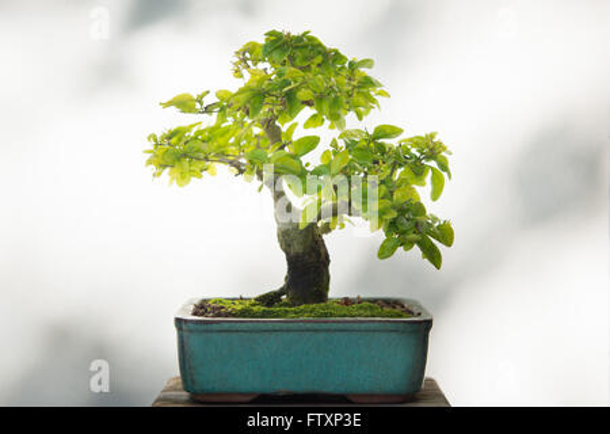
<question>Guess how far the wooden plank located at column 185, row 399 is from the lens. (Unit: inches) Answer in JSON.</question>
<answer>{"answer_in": 34.1}</answer>
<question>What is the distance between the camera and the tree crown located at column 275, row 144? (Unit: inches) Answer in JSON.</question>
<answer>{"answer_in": 34.6}</answer>
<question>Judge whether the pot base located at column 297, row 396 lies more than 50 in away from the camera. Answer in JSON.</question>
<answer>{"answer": false}</answer>
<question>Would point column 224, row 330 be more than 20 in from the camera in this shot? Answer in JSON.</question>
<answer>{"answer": true}</answer>
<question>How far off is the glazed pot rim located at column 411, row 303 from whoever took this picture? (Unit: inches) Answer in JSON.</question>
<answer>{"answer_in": 36.6}</answer>
